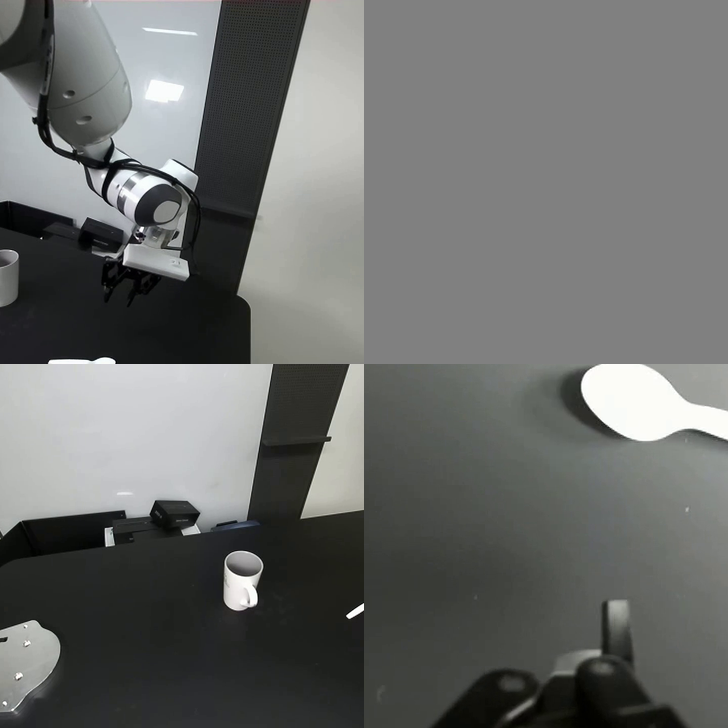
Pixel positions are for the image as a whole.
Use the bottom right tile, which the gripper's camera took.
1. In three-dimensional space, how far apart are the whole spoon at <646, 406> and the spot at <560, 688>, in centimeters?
17.6 cm
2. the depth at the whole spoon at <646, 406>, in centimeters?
26.9 cm
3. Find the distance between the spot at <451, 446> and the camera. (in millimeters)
255 mm
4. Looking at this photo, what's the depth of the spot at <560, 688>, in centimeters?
12.8 cm
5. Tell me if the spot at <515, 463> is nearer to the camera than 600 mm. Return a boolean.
true
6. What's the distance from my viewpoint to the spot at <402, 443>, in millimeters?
250 mm
